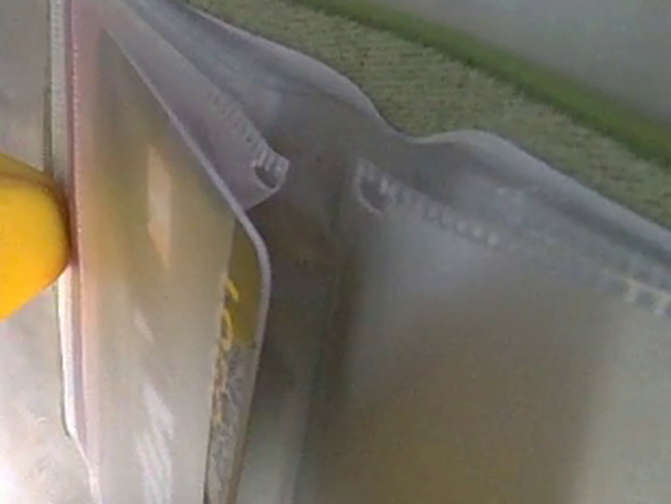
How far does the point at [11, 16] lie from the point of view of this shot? about 15.1 centimetres
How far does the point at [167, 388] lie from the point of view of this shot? about 12.0 centimetres
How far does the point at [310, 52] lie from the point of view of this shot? about 8.6 centimetres
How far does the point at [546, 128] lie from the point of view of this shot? about 6.9 centimetres
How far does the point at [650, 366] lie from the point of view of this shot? about 6.9 centimetres
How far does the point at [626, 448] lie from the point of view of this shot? about 7.3 centimetres
